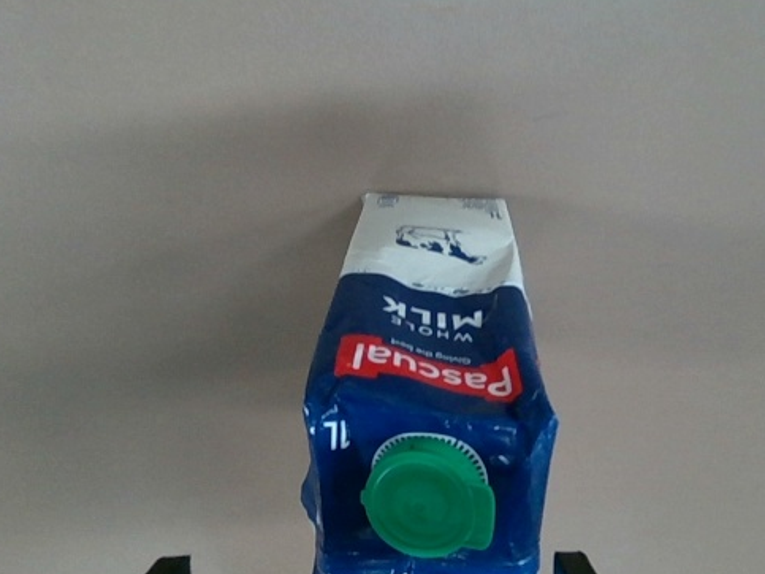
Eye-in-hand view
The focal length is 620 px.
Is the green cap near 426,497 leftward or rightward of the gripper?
right
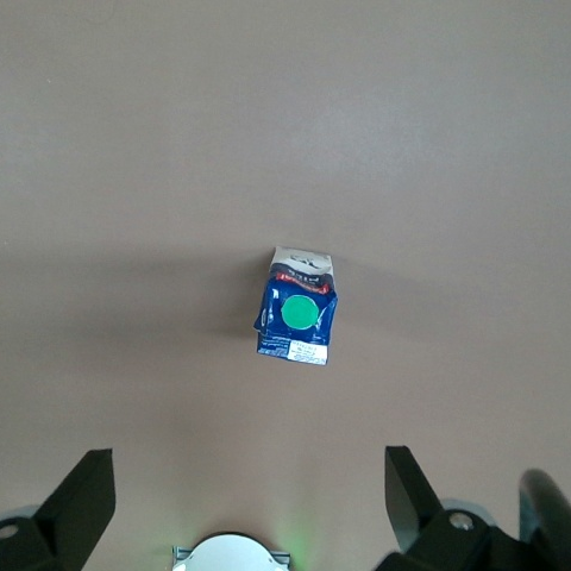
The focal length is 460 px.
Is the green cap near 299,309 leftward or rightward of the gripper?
right
